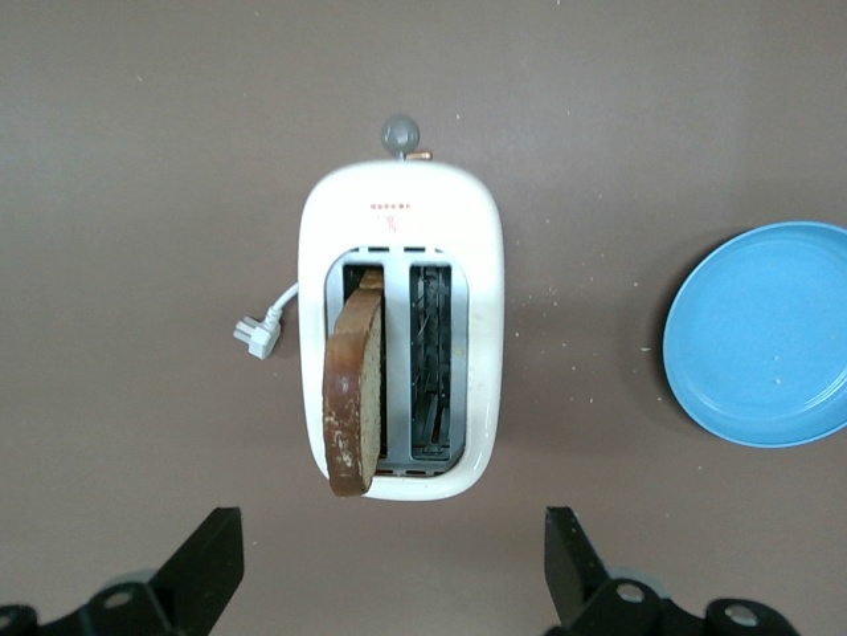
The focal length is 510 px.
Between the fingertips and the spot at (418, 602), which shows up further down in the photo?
The spot at (418, 602) is further down in the photo.
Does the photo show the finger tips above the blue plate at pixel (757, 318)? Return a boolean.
False.
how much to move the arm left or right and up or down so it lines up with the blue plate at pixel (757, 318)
It needs 11.9 inches right and 1.6 inches up.
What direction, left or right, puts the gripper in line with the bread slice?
Going by the photo, left.
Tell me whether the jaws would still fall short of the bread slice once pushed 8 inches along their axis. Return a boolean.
false
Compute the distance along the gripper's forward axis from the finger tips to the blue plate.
Roughly 11.5 inches ahead of the tips.
